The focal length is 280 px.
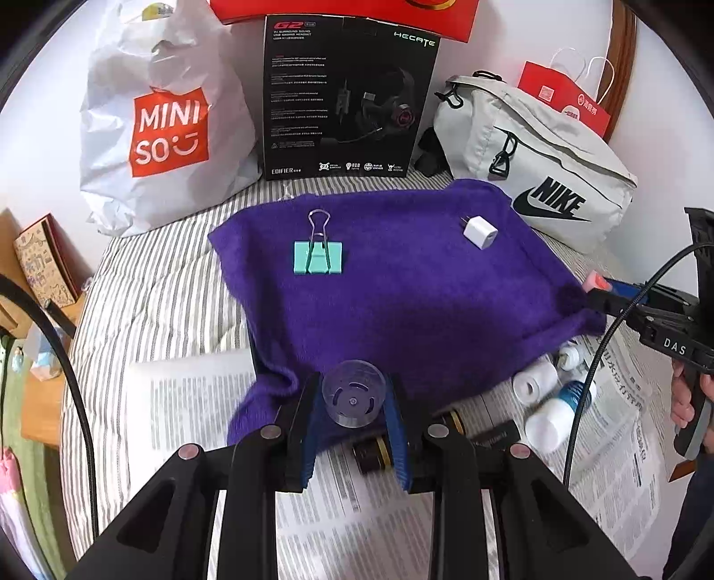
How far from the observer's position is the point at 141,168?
0.605ft

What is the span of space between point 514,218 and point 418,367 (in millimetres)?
250

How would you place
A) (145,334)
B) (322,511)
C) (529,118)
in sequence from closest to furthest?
(322,511), (145,334), (529,118)

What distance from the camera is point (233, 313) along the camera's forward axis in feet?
0.690

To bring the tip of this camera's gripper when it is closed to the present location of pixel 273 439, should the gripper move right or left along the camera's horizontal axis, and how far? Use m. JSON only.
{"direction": "left", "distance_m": 0.023}

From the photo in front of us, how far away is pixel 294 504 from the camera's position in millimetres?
134

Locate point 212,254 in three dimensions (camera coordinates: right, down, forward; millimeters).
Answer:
(-141, -55, 246)

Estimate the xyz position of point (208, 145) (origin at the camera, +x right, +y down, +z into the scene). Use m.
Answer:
(-0.141, -0.161, 0.205)

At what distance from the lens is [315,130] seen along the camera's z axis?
289 millimetres

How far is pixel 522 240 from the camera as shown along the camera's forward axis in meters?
0.291

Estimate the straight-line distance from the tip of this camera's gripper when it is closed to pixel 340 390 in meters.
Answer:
0.013

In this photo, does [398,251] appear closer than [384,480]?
No

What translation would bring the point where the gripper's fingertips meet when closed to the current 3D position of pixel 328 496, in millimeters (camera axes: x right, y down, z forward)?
(-15, 80, 9)

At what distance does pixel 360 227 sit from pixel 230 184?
170 millimetres

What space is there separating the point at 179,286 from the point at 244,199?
147mm

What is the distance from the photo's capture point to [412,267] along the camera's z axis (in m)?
0.255

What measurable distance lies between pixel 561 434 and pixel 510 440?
1.59 inches

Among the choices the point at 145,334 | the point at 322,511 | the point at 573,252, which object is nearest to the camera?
the point at 322,511

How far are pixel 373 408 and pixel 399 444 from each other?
1.70 inches

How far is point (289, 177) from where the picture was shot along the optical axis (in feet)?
1.105

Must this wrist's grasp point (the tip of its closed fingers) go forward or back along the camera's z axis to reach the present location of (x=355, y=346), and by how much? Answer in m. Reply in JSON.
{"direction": "forward", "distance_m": 0.069}

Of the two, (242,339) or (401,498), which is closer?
(401,498)

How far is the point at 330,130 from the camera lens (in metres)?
0.294

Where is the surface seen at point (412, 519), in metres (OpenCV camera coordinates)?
(0.037, 0.131, 0.132)

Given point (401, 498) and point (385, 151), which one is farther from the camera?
point (385, 151)

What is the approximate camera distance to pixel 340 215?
0.266 m

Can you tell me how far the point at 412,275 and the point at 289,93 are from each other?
0.834ft
